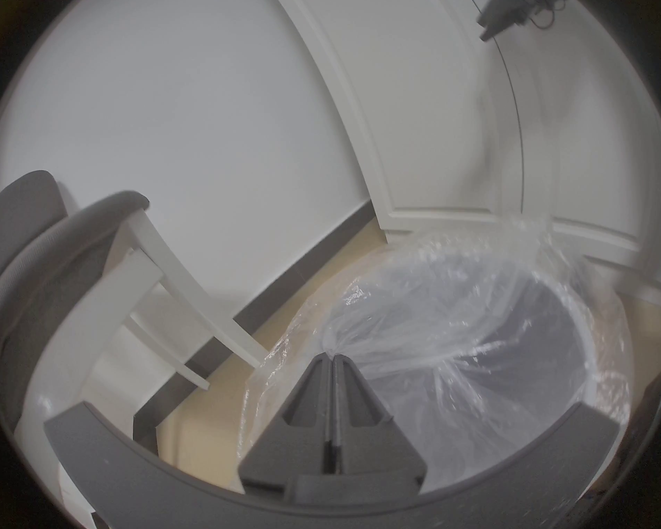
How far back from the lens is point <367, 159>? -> 0.437 m
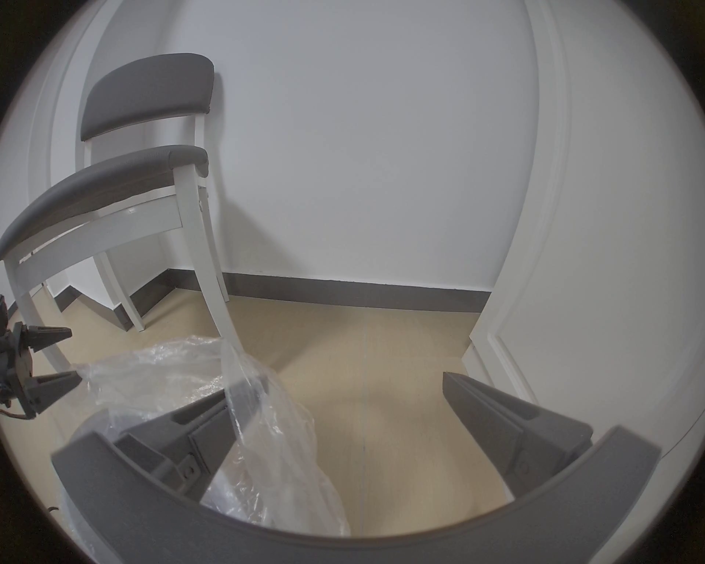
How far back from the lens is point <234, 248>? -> 0.543 m
